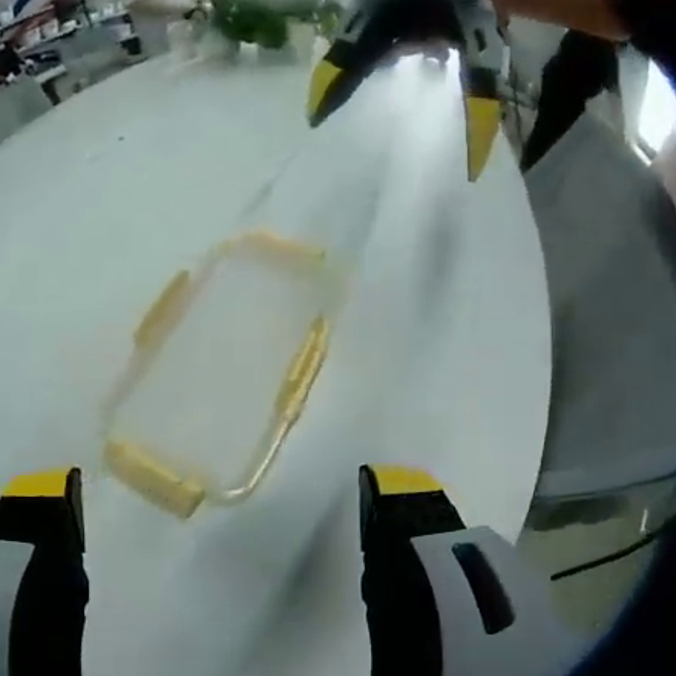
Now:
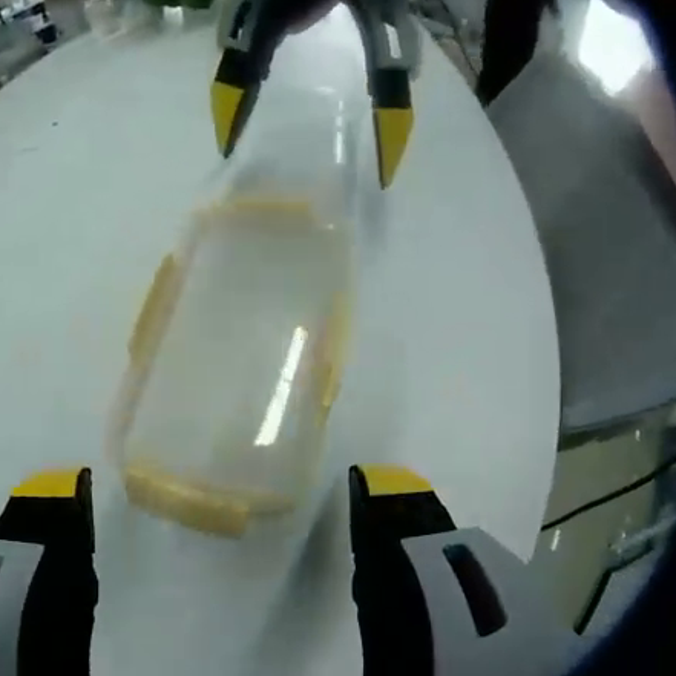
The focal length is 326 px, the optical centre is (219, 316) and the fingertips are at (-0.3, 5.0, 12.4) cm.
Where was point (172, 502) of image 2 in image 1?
[136, 469]
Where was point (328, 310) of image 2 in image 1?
[312, 339]
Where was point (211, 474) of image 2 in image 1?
[178, 455]
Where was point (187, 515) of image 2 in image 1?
[147, 485]
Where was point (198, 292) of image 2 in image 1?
[205, 306]
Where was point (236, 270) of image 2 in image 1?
[242, 295]
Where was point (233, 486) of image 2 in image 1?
[193, 469]
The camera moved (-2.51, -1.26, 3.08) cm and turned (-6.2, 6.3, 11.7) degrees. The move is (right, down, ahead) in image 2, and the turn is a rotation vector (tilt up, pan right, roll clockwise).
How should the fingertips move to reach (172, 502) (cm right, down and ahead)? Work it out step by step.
Same point in image 1: (136, 469)
Lens distortion: large, but it mostly cancels out here
Corrected for the turn = (136, 469) rotated by (6.2, -6.3, -11.7) degrees = (131, 448)
Disparity in y = 448 - 502 = -54 px
Pixels from centre = 448 - 316 = 132 px
Depth = (focal length * move down - pixels from centre * move ahead) / disparity = (326 * (-1.26) - 132 * 3.08) / (-54) = (-410.76 - 406.56) / (-54) = -817.32 / (-54) = 15.1 cm
Right of the camera: about -2.5 cm
Down from the camera: about 9.8 cm
Offset = (right, down, depth) - fingertips = (-2.5, 9.8, 15.1) - (-0.3, 5.0, 12.4) = (-2.2, 4.8, 2.7) cm
Between the fingers? no
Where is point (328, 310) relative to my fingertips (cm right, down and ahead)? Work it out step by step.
Same point in image 1: (312, 339)
Lens distortion: small
Corrected for the turn = (312, 339) rotated by (6.2, -6.3, -11.7) degrees = (274, 288)
Disparity in x = 274 - 328 = -54 px
Pixels from centre = 274 - 219 = 55 px
Depth = (focal length * move right - pixels from centre * move ahead) / disparity = (326 * (-2.51) - 55 * 3.08) / (-54) = (-818.26 - 169.4) / (-54) = -987.66 / (-54) = 18.3 cm
Right of the camera: about 6.4 cm
Down from the camera: about -0.4 cm
Offset = (right, down, depth) - fingertips = (6.4, -0.4, 18.3) - (-0.3, 5.0, 12.4) = (6.7, -5.4, 5.9) cm
Between the fingers? no
